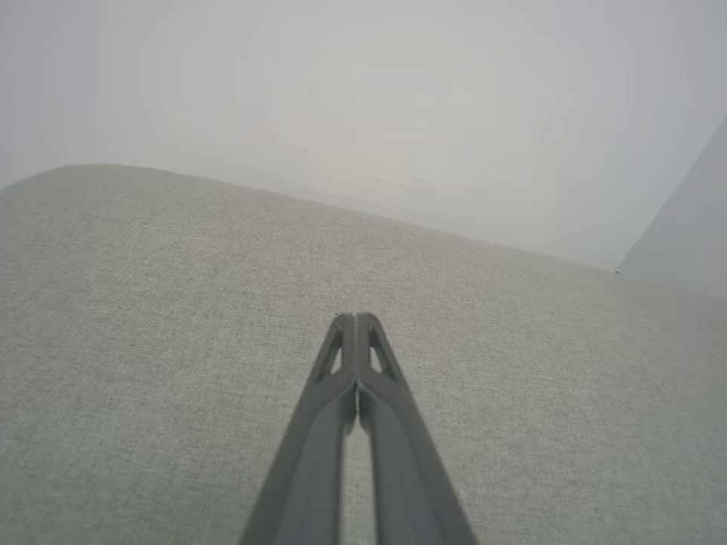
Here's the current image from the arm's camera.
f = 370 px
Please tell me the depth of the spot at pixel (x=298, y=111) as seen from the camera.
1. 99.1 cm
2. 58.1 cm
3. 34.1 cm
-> 2
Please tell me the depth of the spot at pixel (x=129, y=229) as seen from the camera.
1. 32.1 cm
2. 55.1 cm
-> 1
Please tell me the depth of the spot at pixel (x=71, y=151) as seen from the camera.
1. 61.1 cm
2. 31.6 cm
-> 1
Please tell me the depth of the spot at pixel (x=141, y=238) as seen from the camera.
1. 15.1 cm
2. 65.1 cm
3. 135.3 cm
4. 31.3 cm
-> 4
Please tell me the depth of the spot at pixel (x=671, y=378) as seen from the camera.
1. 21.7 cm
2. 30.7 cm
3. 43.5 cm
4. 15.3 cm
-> 2
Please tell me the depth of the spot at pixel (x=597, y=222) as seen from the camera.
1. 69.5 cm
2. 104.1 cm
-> 1
